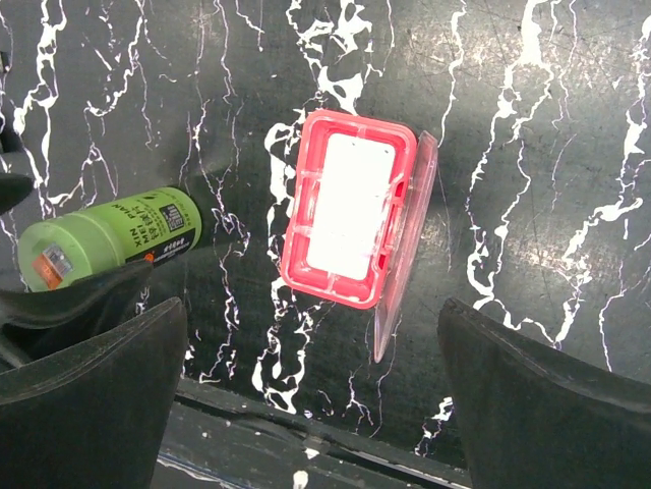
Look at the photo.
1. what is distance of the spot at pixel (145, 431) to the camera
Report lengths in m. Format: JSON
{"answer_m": 0.112}
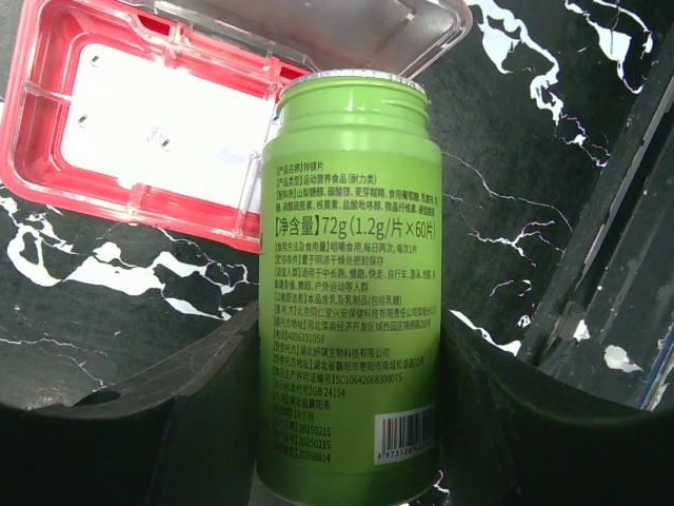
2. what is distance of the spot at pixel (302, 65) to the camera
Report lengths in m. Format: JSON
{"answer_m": 0.169}
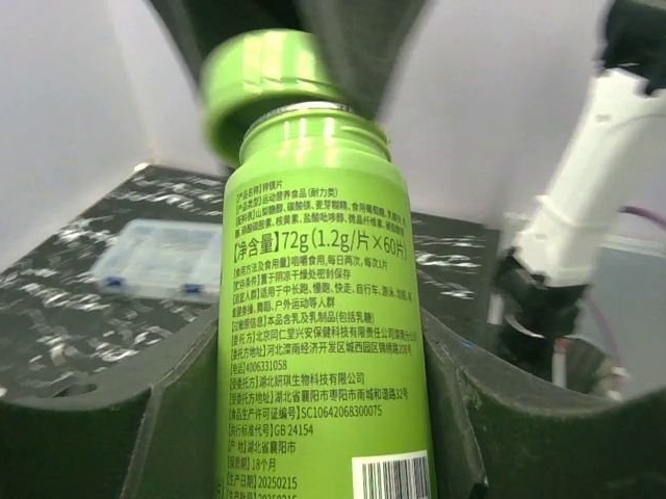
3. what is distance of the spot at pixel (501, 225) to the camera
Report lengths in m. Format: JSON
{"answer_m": 0.771}
